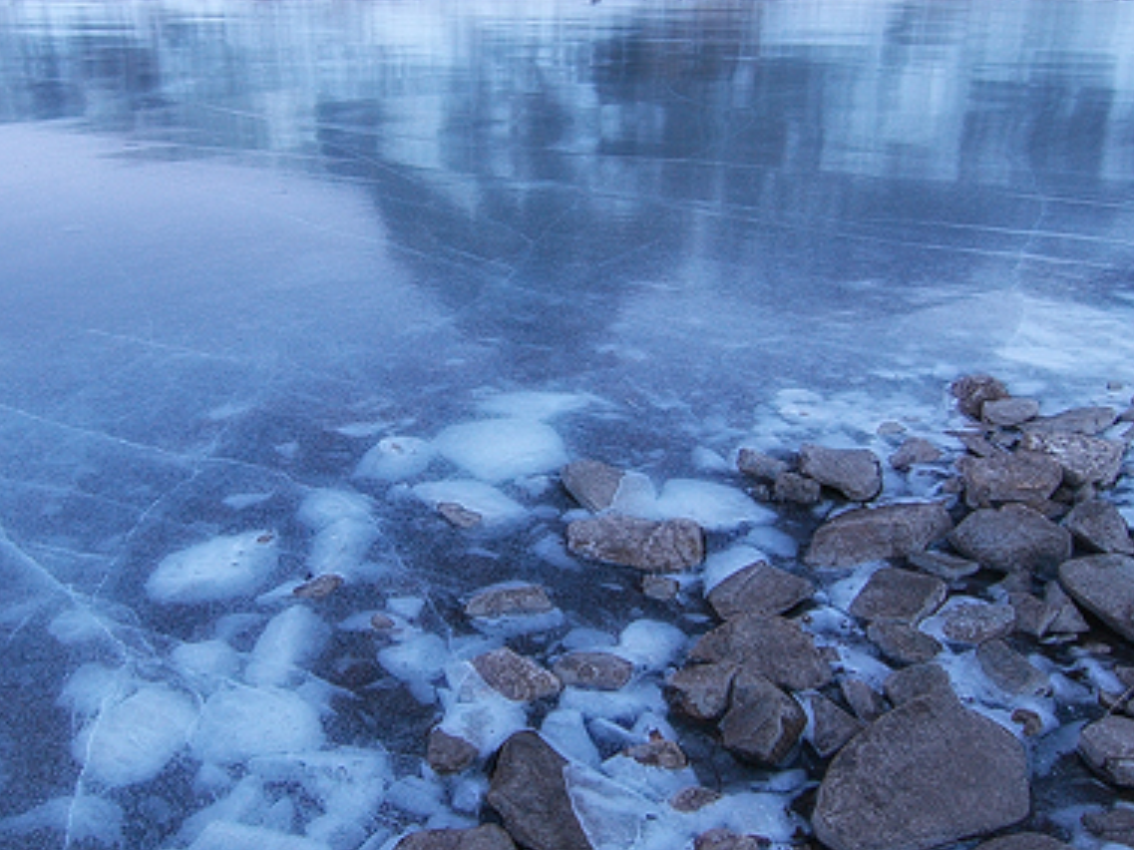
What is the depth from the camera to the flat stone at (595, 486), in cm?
368.9
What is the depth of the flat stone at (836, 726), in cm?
257.8
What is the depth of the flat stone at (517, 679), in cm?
276.0
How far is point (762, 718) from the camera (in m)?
2.572
